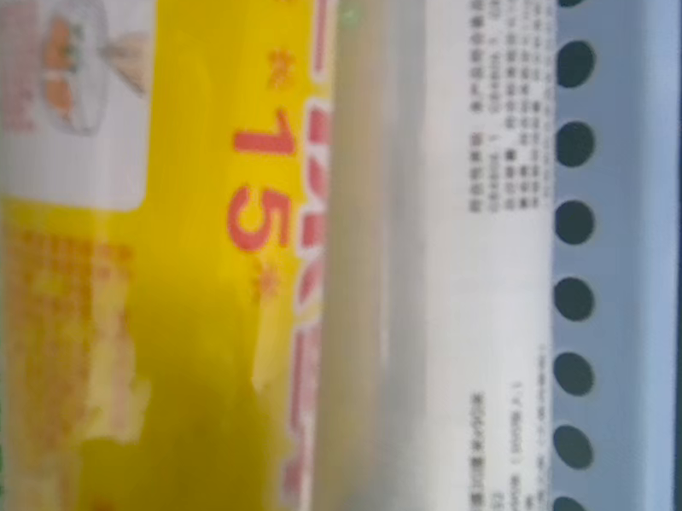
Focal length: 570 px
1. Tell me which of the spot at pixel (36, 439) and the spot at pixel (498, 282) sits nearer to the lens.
the spot at pixel (36, 439)
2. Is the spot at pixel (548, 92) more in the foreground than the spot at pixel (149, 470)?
no
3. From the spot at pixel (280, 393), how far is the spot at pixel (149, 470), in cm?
1.6 cm
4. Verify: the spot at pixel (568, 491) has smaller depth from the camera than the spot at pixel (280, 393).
no
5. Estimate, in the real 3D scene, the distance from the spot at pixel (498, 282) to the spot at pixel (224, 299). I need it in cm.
5.3 cm
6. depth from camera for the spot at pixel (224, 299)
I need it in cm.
5.9 cm
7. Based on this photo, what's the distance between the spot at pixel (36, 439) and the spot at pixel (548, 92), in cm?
9.0 cm
